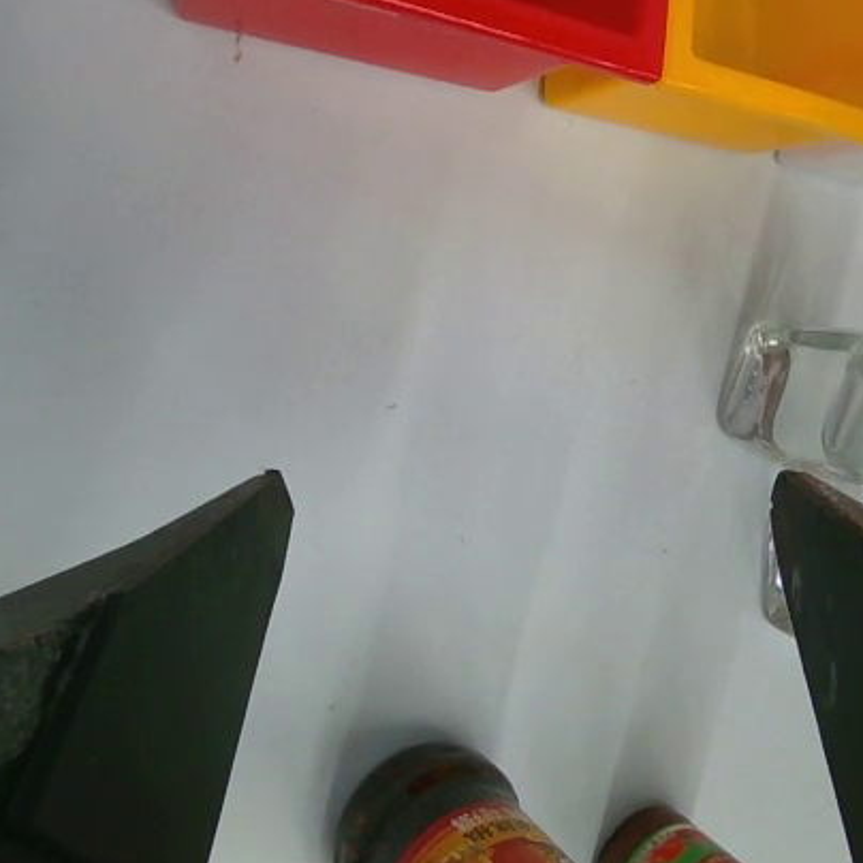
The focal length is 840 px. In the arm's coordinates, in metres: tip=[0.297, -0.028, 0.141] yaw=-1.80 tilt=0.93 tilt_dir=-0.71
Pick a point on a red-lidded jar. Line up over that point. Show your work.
Red-lidded jar: at (432, 827)
Where the gripper would land: (308, 420)
Offset right in the image ≈ 0.023 m
Offset up in the image ≈ -0.123 m
Image right, in the arm's axes = (cos(yaw), sin(yaw)) = (cos(-1.80), sin(-1.80)) = (-0.227, -0.974)
Image up, in the arm's axes = (-sin(yaw), cos(yaw)) = (0.974, -0.227)
Move = offset right * image right + offset up * image up = 0.023 * (-0.227, -0.974) + (-0.123) * (0.974, -0.227) = (-0.125, 0.006) m
New position = tip + move = (0.297, -0.028) + (-0.125, 0.006) = (0.172, -0.022) m
Distance to move = sqrt((-0.125)^2 + 0.006^2) = 0.125 m
Already lined up (within 0.02 m)? 0.125 >= 0.02, so no
